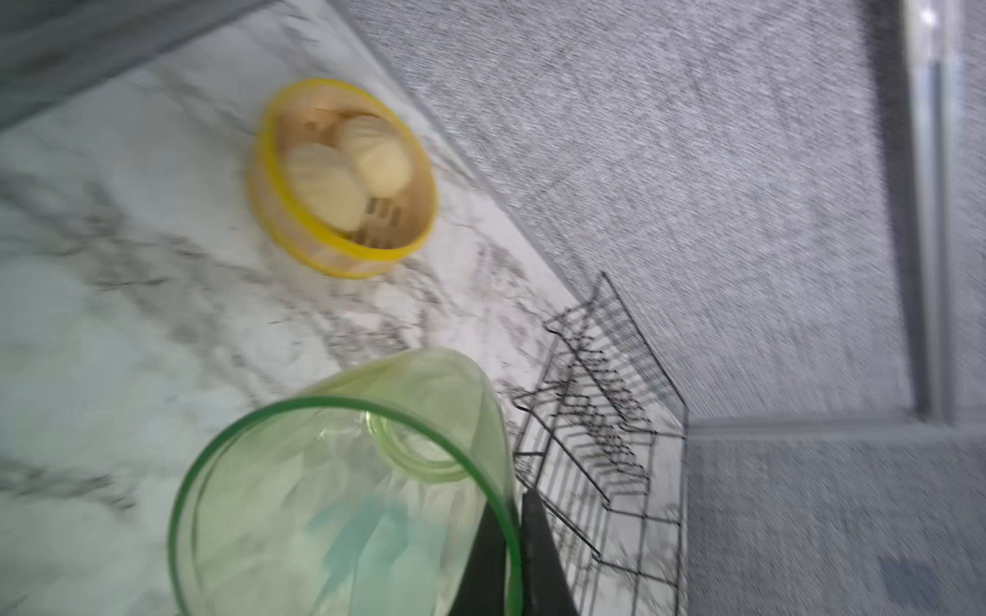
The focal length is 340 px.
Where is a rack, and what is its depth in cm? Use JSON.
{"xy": [601, 443], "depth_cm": 61.8}
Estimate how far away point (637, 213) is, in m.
0.568
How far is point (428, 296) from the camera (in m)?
0.420
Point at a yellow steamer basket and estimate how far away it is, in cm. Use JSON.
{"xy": [309, 108], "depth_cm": 32.3}
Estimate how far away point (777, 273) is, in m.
0.580
